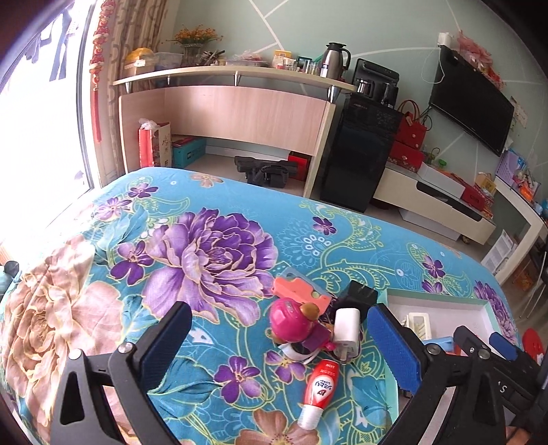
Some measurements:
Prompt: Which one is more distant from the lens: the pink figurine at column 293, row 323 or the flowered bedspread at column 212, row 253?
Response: The flowered bedspread.

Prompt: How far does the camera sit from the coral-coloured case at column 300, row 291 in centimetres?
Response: About 24.0 cm.

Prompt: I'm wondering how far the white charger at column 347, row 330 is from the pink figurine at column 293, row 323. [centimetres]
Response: About 7.0 cm.

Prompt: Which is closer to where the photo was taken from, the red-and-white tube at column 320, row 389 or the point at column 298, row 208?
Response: The red-and-white tube at column 320, row 389.

